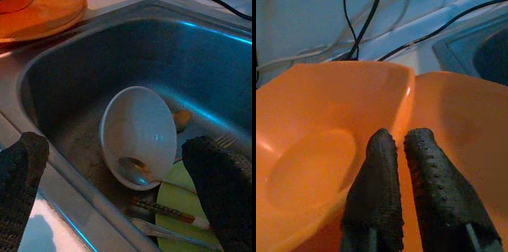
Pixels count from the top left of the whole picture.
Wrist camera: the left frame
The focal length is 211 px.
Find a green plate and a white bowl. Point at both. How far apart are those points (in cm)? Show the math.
Green plate: at (182, 205), depth ≈ 32.0 cm
White bowl: at (140, 131), depth ≈ 36.1 cm
Offset across the image ≈ 12.5 cm
Depth offset = 36.1 - 32.0 = 4.1 cm
Straight-line distance = sqrt(offset across the image^2 + depth offset^2) = sqrt(12.5^2 + 4.1^2) = 13.2 cm
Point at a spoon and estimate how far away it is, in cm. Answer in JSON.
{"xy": [133, 165], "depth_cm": 34.9}
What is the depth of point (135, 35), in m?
0.395
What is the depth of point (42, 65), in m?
0.286
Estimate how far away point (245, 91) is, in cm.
37.2
